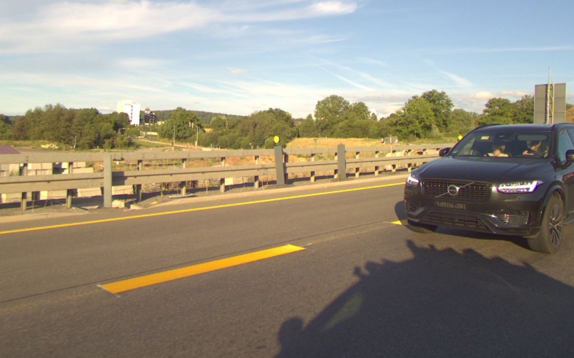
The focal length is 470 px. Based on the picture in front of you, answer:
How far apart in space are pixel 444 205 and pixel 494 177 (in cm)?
79

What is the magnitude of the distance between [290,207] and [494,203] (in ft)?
14.5

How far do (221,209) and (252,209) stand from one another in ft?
2.11

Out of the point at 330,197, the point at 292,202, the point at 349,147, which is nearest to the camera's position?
the point at 292,202

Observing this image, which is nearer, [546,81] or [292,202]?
[292,202]

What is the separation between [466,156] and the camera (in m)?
7.61

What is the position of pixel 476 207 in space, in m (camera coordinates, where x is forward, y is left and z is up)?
(6.91, -2.54, -0.35)

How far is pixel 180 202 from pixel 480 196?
6.23 meters

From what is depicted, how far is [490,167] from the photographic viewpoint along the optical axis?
6.90 m

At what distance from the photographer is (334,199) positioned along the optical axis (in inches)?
456

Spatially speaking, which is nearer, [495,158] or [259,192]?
[495,158]

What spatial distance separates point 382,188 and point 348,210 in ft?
15.3

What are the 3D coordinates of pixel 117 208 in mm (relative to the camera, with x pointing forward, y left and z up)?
(9575, 3550, -622)

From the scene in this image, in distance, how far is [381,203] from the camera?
443 inches

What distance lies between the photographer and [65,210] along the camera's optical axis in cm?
909

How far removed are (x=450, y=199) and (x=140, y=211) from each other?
560cm

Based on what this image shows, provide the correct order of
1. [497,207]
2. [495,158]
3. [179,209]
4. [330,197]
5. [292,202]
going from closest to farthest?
[497,207]
[495,158]
[179,209]
[292,202]
[330,197]

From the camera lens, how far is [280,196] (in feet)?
39.7

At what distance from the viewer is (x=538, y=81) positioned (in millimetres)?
38526

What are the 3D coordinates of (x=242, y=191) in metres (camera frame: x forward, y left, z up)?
(12.15, 1.17, -0.31)

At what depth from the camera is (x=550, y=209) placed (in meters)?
7.00

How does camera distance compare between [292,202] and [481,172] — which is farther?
[292,202]

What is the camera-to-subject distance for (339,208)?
10.1 m
